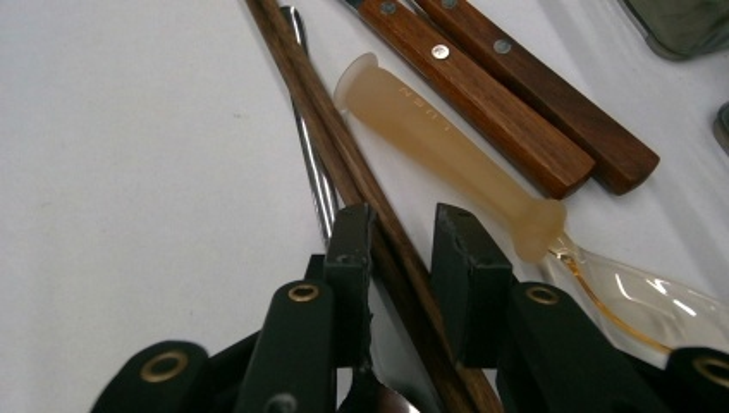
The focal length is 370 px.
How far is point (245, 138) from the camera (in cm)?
12.5
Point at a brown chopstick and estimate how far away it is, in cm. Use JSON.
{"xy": [466, 394], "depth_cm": 8.4}
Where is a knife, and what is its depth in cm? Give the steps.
Position in the image: (540, 150)
Opposite edges: (454, 104), (482, 70)
Size in the image = √((482 - 454)² + (104 - 70)²) = 44 px
Actual size ≈ 1.4 cm
Distance = focal length · actual size / size in the image = 370 · 1.4 / 44 = 11.8 cm
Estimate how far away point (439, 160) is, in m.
0.111
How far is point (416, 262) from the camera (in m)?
0.095
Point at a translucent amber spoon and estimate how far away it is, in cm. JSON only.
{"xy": [657, 317], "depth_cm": 10.4}
